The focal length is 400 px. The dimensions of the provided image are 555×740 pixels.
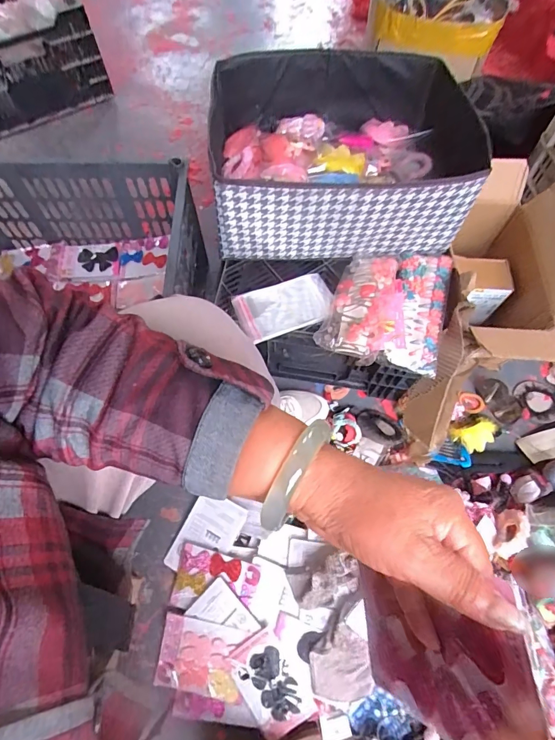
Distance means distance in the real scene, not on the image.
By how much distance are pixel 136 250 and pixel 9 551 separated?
797mm

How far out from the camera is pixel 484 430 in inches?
30.02

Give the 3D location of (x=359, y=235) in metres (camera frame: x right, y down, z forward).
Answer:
(0.133, -0.221, 0.646)

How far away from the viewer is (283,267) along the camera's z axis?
2.452 ft

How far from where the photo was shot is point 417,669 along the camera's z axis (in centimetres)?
25.4

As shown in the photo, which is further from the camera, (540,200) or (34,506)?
(540,200)

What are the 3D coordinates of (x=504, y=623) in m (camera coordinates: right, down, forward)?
(0.107, 0.120, 0.189)

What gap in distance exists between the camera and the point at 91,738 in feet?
0.645

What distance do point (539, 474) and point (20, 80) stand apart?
1.667 meters

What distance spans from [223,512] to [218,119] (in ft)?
2.409

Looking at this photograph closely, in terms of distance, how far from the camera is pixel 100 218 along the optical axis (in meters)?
0.836

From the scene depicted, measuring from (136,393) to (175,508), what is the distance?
0.546m

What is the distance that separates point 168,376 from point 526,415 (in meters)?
0.793

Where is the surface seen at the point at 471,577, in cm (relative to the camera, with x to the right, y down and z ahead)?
(9.5, 10.1, 19.5)

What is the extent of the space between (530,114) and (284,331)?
769 mm

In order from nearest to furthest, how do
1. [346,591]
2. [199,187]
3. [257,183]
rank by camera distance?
[257,183]
[346,591]
[199,187]

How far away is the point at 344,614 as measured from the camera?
1.902 ft

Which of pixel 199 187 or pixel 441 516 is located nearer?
pixel 441 516

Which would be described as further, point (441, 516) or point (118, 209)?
point (118, 209)

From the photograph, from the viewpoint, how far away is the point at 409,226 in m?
0.635

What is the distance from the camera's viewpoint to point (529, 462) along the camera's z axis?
745mm

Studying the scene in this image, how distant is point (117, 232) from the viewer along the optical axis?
0.871m

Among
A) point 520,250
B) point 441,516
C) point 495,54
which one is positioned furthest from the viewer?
point 495,54
